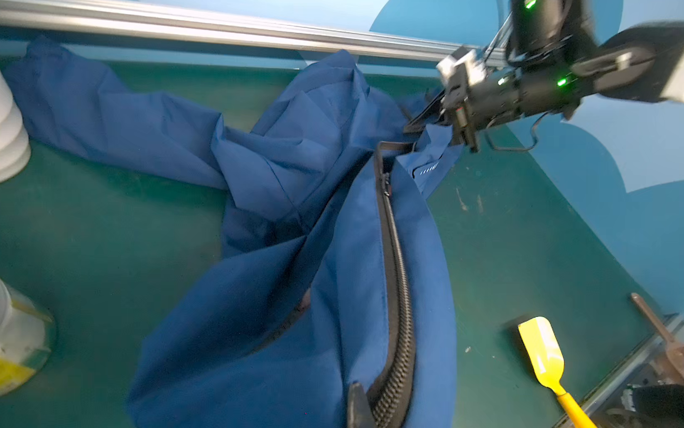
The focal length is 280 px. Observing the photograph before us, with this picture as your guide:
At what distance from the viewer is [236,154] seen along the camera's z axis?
0.35m

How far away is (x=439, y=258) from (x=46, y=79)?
0.48 metres

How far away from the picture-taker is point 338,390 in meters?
0.08

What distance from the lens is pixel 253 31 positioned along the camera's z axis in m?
0.49

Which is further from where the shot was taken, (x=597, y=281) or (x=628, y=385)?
(x=597, y=281)

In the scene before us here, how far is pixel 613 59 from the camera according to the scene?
0.878 feet

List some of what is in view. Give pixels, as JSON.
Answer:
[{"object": "black zipper", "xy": [397, 291]}]

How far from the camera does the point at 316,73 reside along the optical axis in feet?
1.61

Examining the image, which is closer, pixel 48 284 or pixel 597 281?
pixel 48 284

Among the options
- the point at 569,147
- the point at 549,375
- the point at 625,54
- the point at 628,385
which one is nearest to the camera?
the point at 625,54

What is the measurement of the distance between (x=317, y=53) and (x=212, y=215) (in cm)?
39.2

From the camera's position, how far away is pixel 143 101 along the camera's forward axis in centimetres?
33.9

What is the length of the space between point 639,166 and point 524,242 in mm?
300

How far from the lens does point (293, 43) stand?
0.53 metres

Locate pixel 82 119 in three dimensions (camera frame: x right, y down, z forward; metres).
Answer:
(-0.301, -0.101, 0.332)

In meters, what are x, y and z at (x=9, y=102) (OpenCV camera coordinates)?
(-0.332, -0.104, 0.288)

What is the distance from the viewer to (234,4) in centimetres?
49.2

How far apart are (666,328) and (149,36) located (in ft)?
3.37
